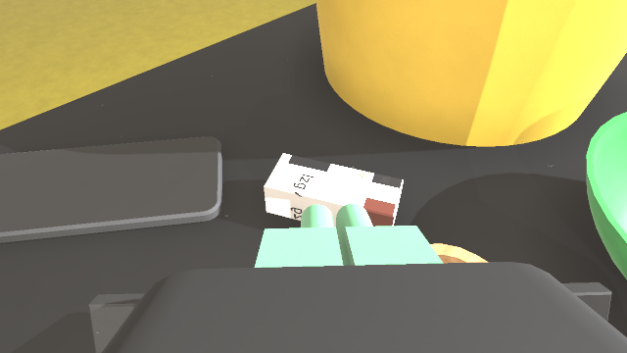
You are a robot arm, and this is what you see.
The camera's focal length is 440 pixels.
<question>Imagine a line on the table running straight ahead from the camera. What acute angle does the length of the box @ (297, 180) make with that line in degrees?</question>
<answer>72 degrees.</answer>
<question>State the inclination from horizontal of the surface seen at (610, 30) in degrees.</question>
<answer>84 degrees.</answer>
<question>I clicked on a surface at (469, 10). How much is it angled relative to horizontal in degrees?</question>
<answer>84 degrees.</answer>
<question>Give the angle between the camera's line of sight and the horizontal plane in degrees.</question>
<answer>44 degrees.</answer>
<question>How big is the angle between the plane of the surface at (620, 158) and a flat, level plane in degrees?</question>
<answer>58 degrees.</answer>
